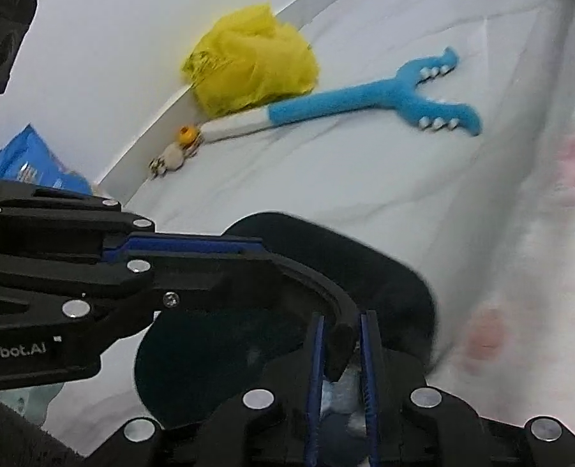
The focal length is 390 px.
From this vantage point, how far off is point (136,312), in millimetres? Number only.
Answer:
99
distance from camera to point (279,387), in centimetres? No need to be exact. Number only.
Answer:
9
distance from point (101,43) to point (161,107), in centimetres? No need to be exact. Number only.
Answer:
24
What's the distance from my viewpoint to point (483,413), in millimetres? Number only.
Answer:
112
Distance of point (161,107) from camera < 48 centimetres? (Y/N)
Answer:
N
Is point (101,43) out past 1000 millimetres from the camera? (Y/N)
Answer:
N
